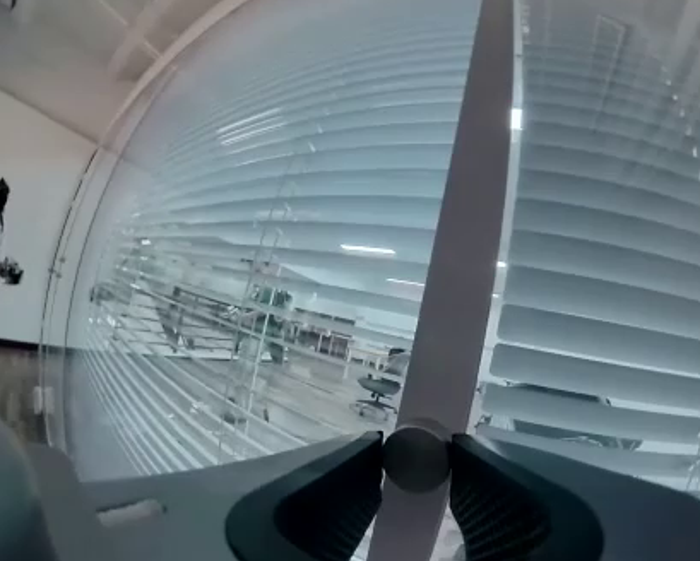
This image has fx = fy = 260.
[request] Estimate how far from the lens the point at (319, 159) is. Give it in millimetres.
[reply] 252
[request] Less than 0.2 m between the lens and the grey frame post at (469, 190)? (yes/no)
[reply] Yes
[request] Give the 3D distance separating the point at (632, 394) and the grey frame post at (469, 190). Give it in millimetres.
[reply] 143
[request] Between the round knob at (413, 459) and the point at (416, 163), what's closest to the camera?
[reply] round knob at (413, 459)
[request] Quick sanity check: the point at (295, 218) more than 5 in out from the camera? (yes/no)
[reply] Yes
